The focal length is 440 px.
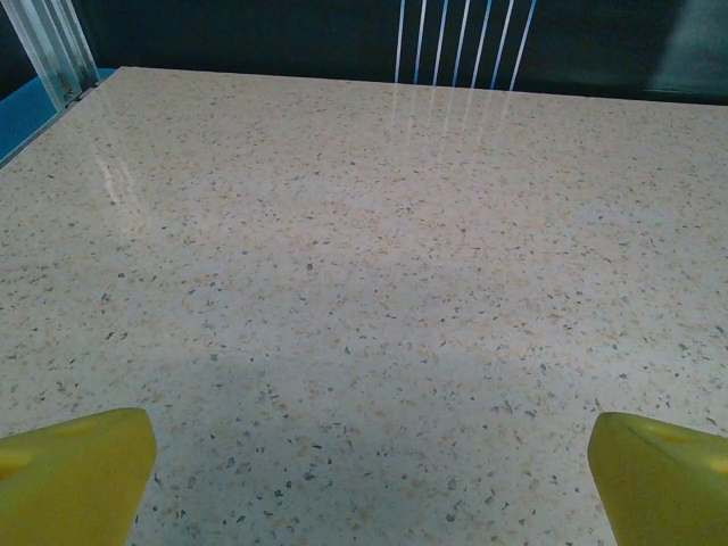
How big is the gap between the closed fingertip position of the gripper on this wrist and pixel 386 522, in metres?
0.08

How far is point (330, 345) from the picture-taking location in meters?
0.21

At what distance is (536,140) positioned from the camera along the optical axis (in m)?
0.35

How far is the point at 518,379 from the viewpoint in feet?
0.65

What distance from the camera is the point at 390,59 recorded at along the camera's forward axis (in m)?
0.42

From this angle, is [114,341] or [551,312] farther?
[551,312]

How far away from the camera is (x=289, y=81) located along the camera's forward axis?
1.343 ft

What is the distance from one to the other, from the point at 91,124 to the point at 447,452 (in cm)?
35.3

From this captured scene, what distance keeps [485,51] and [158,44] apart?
317 millimetres

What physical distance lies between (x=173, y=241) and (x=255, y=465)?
0.14 metres

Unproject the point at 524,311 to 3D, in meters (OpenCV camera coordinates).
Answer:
(0.082, 0.020, 0.224)

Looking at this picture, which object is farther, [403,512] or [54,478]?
[403,512]

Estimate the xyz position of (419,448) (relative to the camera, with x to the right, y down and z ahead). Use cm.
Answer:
(2.2, 6.9, 17.4)

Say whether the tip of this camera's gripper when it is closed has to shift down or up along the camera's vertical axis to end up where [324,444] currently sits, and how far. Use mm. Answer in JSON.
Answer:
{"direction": "down", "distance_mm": 33}

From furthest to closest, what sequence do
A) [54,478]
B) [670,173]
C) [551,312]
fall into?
[670,173] > [551,312] > [54,478]

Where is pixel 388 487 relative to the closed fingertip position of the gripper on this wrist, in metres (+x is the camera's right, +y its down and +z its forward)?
(0.008, 0.045, 0.070)

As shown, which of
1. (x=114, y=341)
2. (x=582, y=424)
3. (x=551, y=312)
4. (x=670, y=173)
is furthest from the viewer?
(x=670, y=173)

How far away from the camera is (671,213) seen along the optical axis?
286 mm

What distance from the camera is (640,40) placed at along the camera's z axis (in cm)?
39.3

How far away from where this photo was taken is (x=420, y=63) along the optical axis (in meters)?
0.42

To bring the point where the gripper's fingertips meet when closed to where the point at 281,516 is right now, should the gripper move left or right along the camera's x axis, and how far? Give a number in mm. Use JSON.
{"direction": "left", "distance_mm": 30}

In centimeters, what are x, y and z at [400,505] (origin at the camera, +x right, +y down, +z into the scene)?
(1.3, 8.4, 15.9)

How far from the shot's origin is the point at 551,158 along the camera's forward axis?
12.95 inches

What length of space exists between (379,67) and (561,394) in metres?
0.35

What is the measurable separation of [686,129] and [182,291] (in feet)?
1.36

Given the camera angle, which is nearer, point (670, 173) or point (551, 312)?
point (551, 312)

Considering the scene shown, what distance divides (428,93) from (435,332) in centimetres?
26.7
